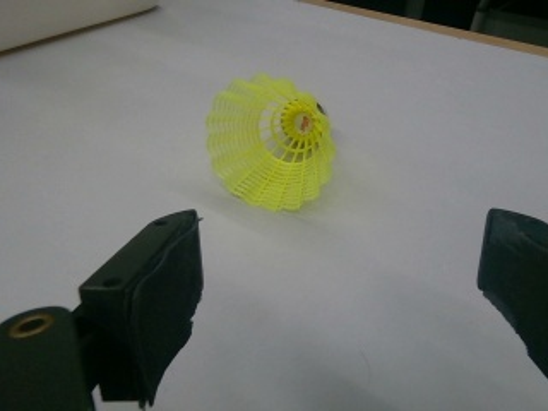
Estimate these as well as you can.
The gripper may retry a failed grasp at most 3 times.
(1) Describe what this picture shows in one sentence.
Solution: A bright yellow shuttlecock lies on a pale table in front of the two dark fingers of an open gripper.
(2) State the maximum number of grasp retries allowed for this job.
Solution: 3 retries
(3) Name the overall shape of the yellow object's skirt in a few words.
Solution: An open, flared cone
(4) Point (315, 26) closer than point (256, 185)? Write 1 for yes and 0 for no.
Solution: 0
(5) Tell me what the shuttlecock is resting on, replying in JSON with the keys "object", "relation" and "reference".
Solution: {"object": "shuttlecock", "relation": "on", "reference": "table"}
